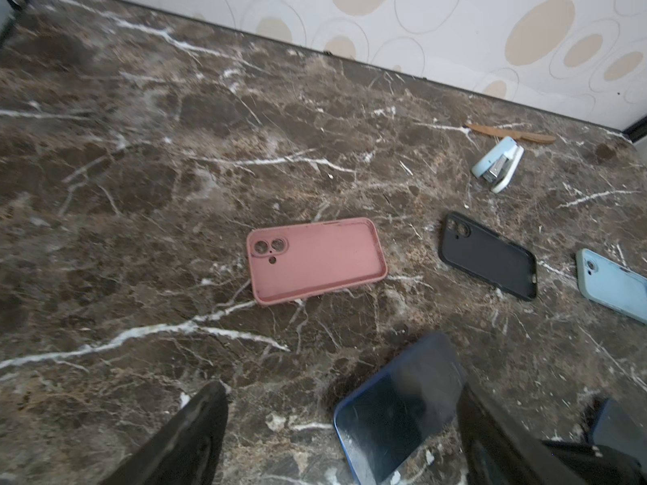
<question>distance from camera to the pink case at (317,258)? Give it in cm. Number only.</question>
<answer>30.3</answer>
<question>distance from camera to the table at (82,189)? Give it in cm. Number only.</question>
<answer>27.9</answer>
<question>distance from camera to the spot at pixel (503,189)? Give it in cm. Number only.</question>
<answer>41.9</answer>
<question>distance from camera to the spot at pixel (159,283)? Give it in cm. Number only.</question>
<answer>26.2</answer>
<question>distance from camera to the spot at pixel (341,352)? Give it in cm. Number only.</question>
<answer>27.3</answer>
